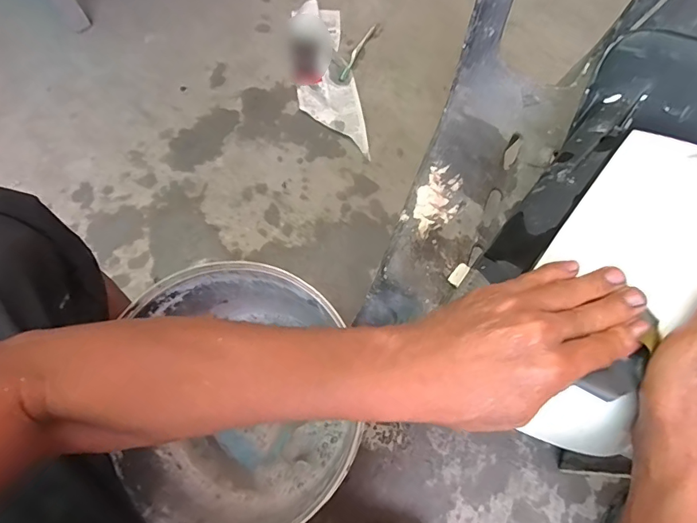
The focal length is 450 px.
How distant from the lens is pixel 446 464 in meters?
0.753

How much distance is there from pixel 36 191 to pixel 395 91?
2.600 ft

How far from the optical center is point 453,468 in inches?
29.54

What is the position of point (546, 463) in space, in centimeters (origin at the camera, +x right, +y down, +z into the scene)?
(33.2, 33.8, 74.9)

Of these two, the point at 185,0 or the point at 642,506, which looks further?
the point at 185,0

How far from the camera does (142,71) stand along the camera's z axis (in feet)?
3.271

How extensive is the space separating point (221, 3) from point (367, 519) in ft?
3.781

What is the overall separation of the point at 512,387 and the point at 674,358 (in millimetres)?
104

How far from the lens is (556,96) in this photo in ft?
1.680

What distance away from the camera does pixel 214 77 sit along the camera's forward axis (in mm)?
1003

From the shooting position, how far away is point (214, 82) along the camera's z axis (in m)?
0.998

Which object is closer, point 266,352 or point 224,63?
point 266,352

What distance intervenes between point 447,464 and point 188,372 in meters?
0.625

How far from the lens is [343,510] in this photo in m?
0.729

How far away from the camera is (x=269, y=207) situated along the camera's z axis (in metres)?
0.900

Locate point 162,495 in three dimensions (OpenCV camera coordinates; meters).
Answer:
(-0.213, 0.269, 0.512)

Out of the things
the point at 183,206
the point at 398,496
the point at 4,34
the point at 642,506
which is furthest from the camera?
the point at 4,34

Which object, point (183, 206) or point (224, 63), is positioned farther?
point (224, 63)

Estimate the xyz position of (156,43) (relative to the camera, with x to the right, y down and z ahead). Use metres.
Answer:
(-0.444, -0.504, 1.035)

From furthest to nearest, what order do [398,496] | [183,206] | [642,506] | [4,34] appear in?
[4,34], [183,206], [398,496], [642,506]

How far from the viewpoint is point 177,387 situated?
0.839ft

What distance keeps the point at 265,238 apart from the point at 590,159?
623 millimetres

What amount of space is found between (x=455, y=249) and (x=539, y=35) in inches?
41.21
